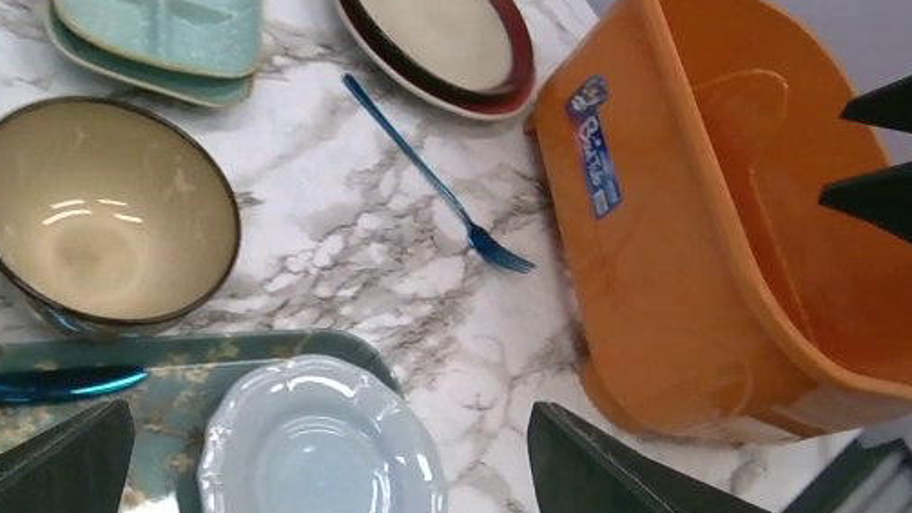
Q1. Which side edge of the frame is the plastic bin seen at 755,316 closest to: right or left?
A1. right

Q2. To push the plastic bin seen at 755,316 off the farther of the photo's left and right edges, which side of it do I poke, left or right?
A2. right

